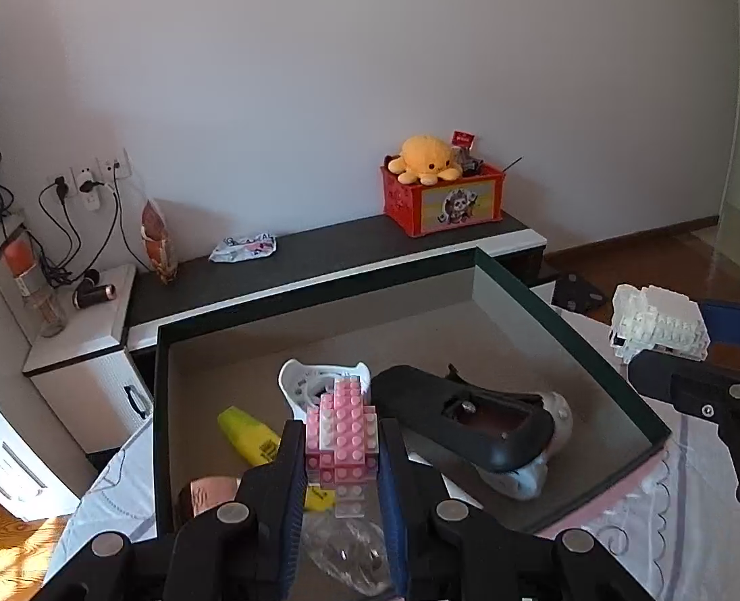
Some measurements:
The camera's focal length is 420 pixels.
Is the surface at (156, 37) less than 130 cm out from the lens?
Yes
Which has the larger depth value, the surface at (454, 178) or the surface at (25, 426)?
The surface at (454, 178)
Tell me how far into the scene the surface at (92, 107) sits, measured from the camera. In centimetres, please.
Around 84.3 cm
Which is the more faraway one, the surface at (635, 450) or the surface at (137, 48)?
The surface at (137, 48)
